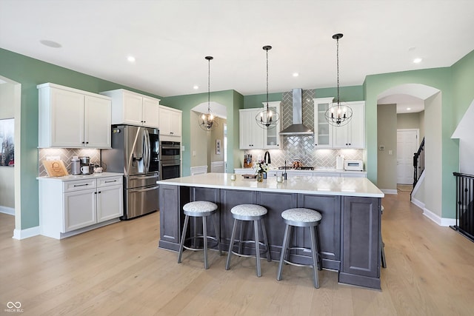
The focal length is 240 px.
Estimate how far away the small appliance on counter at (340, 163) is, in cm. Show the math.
Endpoints: (340, 154), (340, 170)
Physical size ≈ 34.2 cm
Size in the image = 170 - 154 = 16 px
Depth = focal length * physical size / size in the image = 240 * 34.2 / 16 = 513.0 cm
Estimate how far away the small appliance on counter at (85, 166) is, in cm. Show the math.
Endpoints: (86, 156), (86, 174)
Physical size ≈ 32.8 cm
Size in the image = 174 - 156 = 18 px
Depth = focal length * physical size / size in the image = 240 * 32.8 / 18 = 437.3 cm
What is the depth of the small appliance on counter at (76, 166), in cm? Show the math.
Endpoints: (75, 156), (75, 174)
Physical size ≈ 32.9 cm
Size in the image = 174 - 156 = 18 px
Depth = focal length * physical size / size in the image = 240 * 32.9 / 18 = 438.7 cm
